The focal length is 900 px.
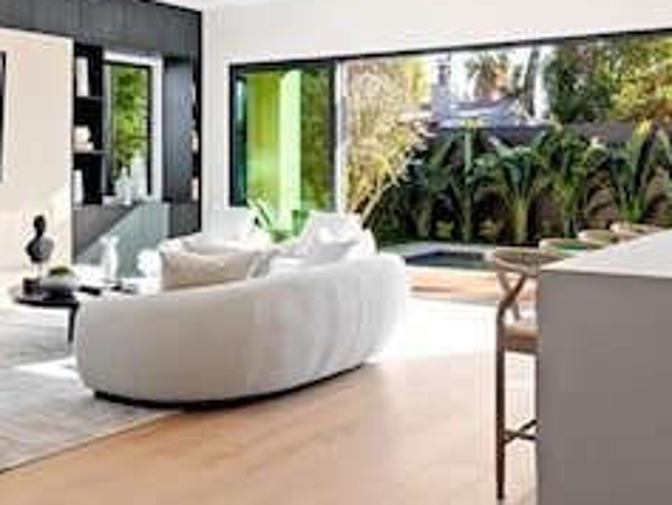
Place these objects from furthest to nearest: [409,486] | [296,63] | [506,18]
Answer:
[296,63], [506,18], [409,486]

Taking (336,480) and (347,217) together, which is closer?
(336,480)

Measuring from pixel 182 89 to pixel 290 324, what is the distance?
5.12 metres

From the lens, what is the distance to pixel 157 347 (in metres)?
4.41

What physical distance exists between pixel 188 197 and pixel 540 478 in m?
6.66

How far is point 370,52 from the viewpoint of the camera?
8.17 m

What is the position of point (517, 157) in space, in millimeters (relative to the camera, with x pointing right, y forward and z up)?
(1987, 9896, 1065)

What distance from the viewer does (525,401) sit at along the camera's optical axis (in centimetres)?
475

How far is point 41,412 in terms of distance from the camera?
14.6ft

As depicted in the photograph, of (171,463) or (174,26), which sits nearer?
(171,463)

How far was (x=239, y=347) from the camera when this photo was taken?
4.46 m

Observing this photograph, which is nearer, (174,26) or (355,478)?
(355,478)

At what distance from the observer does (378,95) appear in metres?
10.00

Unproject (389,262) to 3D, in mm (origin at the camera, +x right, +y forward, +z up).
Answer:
(322, 5501, -48)

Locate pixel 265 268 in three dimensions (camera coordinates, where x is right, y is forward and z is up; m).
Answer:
(-0.40, 5.00, -0.08)

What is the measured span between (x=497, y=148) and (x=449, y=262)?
4.58ft

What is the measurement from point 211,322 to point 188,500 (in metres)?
1.16

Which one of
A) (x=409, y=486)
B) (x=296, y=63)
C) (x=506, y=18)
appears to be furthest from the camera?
(x=296, y=63)

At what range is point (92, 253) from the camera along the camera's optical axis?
27.3 feet

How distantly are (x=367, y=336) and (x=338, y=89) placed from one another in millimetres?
4035

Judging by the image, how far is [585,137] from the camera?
9.90m

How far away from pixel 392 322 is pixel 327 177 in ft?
12.1

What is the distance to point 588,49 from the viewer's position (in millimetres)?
10321
